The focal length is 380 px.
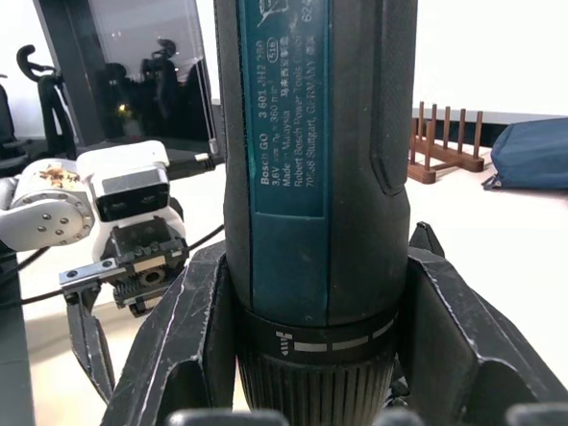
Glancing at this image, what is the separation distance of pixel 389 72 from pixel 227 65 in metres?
0.027

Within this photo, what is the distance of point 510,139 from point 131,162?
0.571 meters

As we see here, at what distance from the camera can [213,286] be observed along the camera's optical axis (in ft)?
0.227

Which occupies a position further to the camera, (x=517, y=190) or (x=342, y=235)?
(x=517, y=190)

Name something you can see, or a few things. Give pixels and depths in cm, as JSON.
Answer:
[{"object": "screwdriver", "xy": [313, 174], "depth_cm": 6.2}]

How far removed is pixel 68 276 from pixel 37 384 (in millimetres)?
134

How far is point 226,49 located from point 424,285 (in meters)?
0.056

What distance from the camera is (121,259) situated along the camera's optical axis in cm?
22.5

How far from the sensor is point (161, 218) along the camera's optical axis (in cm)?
25.2

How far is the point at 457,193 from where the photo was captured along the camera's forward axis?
1.773 feet

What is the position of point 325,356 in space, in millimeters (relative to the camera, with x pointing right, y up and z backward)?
(8, -27, -71)

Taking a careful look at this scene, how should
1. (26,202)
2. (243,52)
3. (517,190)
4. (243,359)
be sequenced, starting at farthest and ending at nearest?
(517,190)
(26,202)
(243,359)
(243,52)

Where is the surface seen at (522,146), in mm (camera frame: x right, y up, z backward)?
(332, 92, -524)

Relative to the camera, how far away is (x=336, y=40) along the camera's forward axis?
58 mm

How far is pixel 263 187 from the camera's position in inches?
2.53

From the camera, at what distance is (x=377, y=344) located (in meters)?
0.074

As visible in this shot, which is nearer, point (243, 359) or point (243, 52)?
point (243, 52)

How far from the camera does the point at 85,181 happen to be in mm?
215
